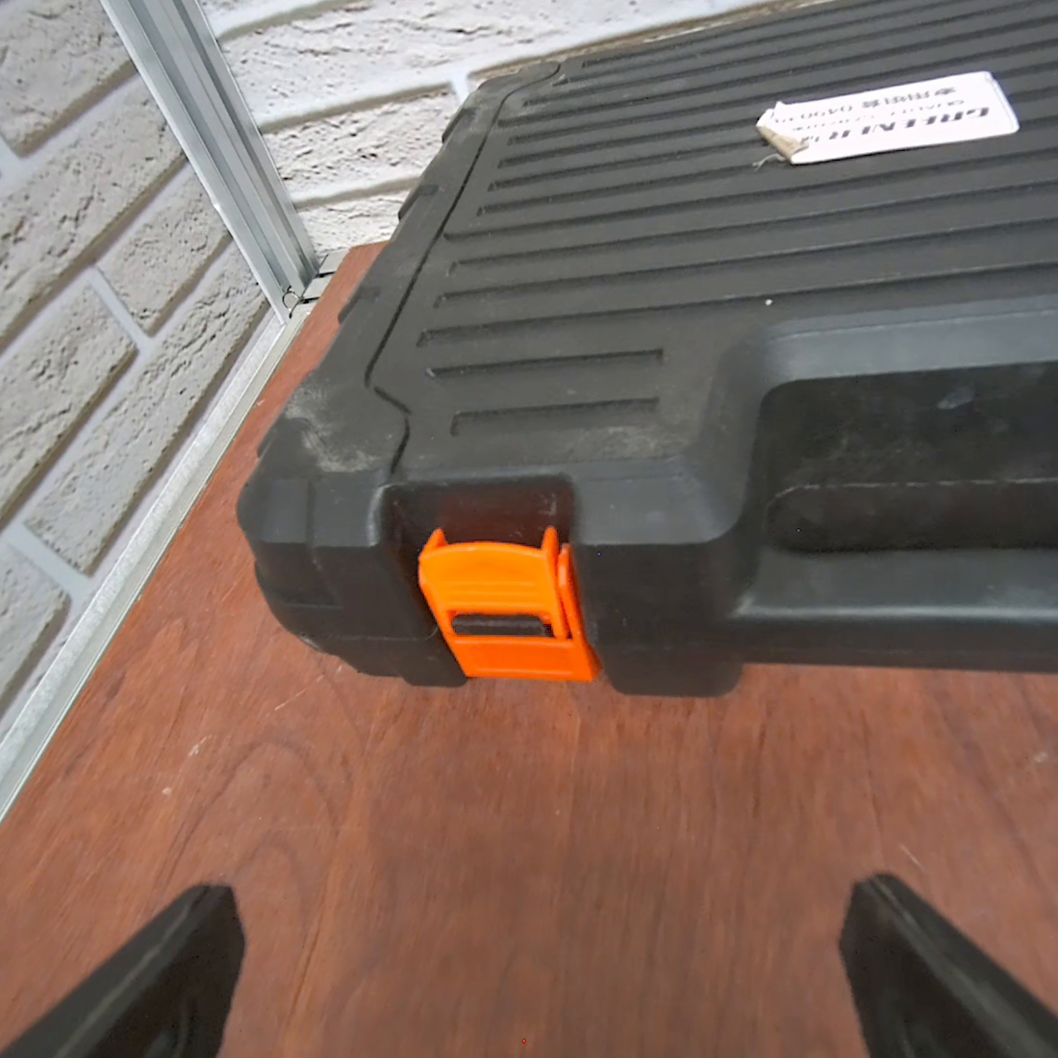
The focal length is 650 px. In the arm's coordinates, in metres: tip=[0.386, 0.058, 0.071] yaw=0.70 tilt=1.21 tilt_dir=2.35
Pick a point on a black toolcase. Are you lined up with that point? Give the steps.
Black toolcase: at (1045, 398)
Where the gripper would land if lowered straight down: (610, 979)
Offset right in the image ~ 0.105 m
Offset up in the image ~ 0.083 m
Image right, in the arm's axes = (cos(yaw), sin(yaw)) = (cos(0.70), sin(0.70)) = (0.765, 0.644)
Image up, in the arm's axes = (-sin(yaw), cos(yaw)) = (-0.644, 0.765)
Move = offset right * image right + offset up * image up = 0.105 * (0.765, 0.644) + 0.083 * (-0.644, 0.765) = (0.027, 0.131) m
New position = tip + move = (0.386, 0.058) + (0.027, 0.131) = (0.413, 0.189) m
Distance to move = sqrt(0.027**2 + 0.131**2) = 0.134 m
Lined up (within 0.02 m)? 0.134 >= 0.02, so no
